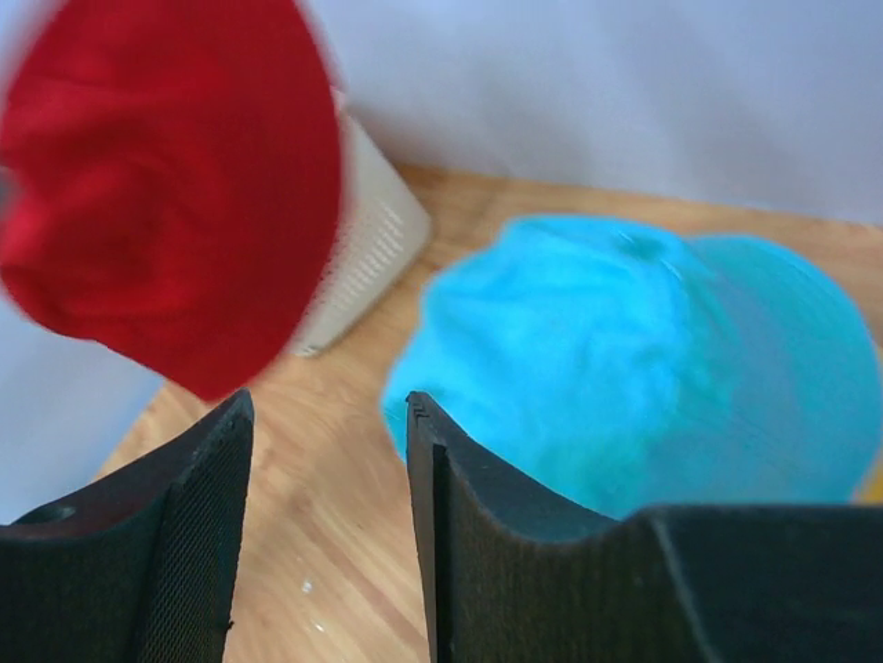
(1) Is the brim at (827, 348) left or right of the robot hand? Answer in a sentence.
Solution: In the photo, the brim at (827, 348) is found to the right of the gripper.
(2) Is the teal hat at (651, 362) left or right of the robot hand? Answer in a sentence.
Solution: In the photo, the teal hat at (651, 362) is found to the right of the gripper.
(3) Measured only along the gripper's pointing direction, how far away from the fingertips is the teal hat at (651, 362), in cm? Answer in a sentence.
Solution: To be level with the teal hat at (651, 362), the gripper must still advance 5.1 cm.
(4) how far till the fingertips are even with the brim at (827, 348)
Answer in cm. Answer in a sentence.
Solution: Depth-wise, along the approach, the brim at (827, 348) lies in front of the fingers by 8.4 cm.
